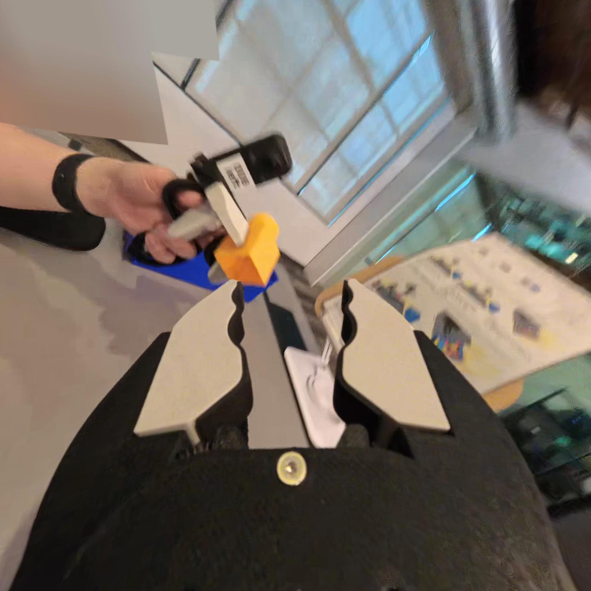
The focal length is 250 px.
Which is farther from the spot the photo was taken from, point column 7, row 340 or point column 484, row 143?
Point column 484, row 143
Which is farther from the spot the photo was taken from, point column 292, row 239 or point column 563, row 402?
Point column 563, row 402
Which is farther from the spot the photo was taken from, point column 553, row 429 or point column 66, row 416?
Point column 553, row 429
